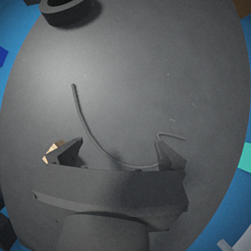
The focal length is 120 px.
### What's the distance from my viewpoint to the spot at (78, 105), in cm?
19.2 centimetres

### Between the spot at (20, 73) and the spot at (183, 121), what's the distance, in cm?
34.5 centimetres

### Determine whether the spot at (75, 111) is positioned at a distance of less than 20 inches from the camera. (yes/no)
yes

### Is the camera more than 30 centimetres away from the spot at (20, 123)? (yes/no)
no

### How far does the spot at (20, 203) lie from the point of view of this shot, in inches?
7.6 inches

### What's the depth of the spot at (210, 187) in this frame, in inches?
9.5 inches

